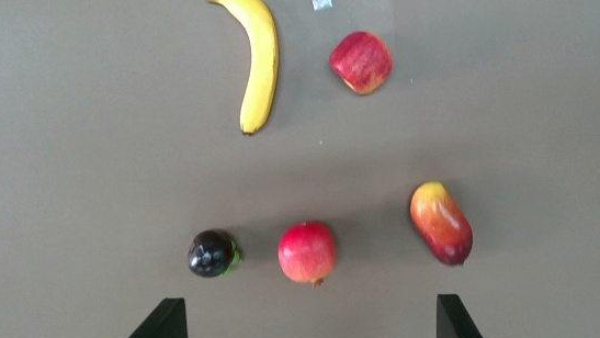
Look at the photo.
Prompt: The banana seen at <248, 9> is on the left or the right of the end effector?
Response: left

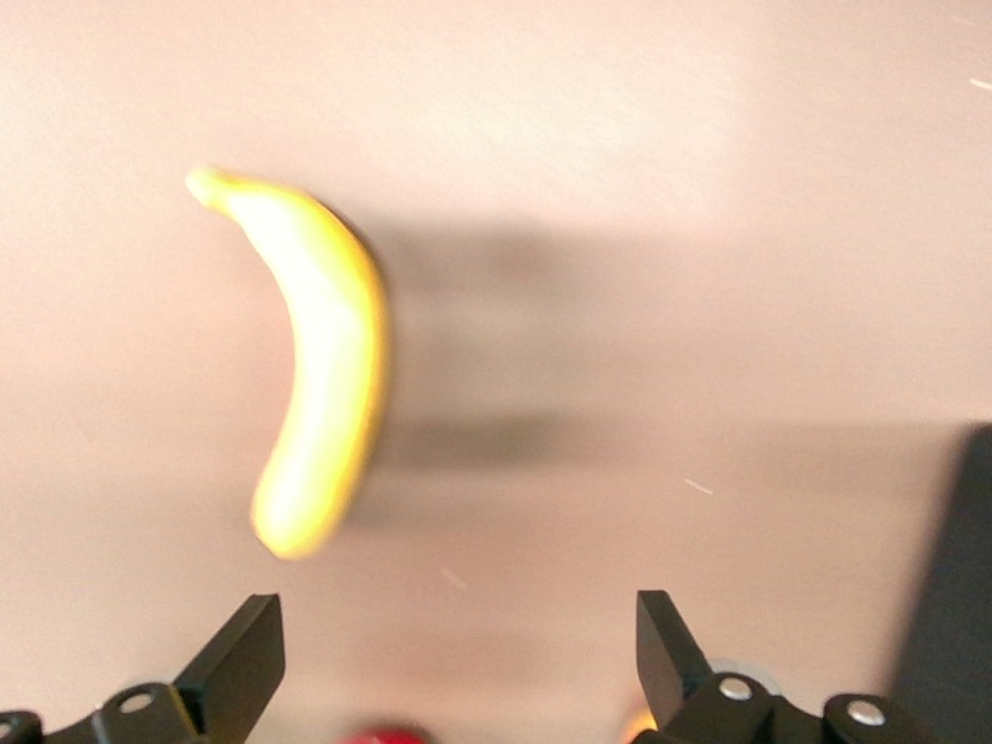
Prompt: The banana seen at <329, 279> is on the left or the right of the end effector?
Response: left

